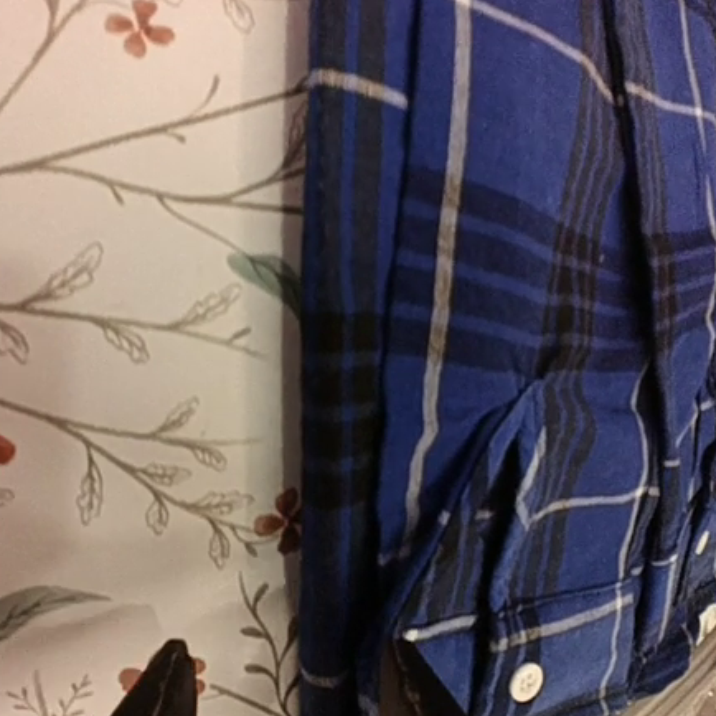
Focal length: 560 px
If the hand keeps moving straight where it points, how far until the fingertips are level with the plaid in cm? Roughly is fine. Just the number. -> 6
If the hand keeps moving straight where it points, how far until the fingertips are level with the white button at (528, 678) in cm? Roughly is fine. Just the number. -> 3
left or right of the gripper, the white button at (528, 678)? -> right
For the plaid, what's the left/right correction for the gripper in cm? Roughly is fine. Just the number. Use signs: + is left. -> -6
